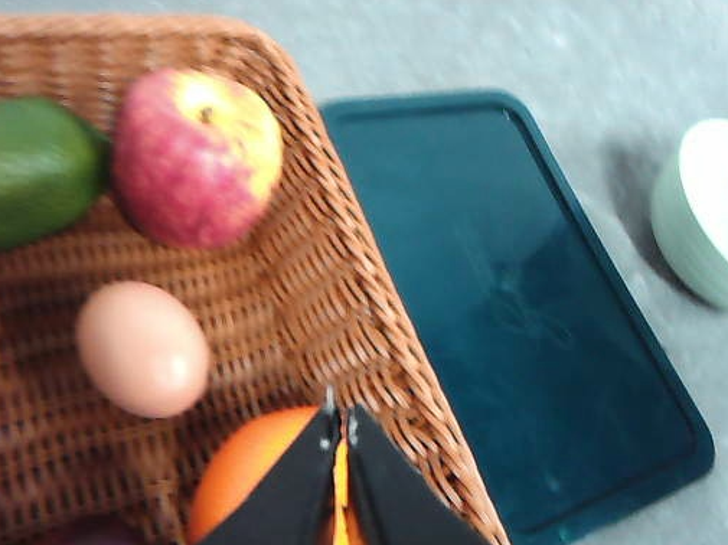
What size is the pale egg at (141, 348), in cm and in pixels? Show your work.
Actual span: about 5.8 cm
Edges: (90, 297), (195, 402)
Span in pixels = sqrt((195 - 90)^2 + (402 - 297)^2) = 148 px
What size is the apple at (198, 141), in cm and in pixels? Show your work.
Actual span: about 7.4 cm
Edges: (187, 245), (206, 74)
Span in pixels = sqrt((206 - 187)^2 + (245 - 74)^2) = 172 px
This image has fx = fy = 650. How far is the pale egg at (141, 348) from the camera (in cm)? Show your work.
Distance from the camera = focal length * actual span / span in pixels = 650 * 5.8 / 148 = 25.5 cm
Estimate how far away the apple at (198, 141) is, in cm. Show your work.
Distance from the camera = focal length * actual span / span in pixels = 650 * 7.4 / 172 = 28.0 cm
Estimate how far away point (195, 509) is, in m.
0.226
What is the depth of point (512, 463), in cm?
32.9
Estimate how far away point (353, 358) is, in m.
0.282
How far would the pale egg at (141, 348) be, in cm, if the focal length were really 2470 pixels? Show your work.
Distance from the camera = focal length * actual span / span in pixels = 2470 * 5.8 / 148 = 96.8 cm
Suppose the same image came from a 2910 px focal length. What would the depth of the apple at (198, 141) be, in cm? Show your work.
Distance from the camera = focal length * actual span / span in pixels = 2910 * 7.4 / 172 = 125.2 cm
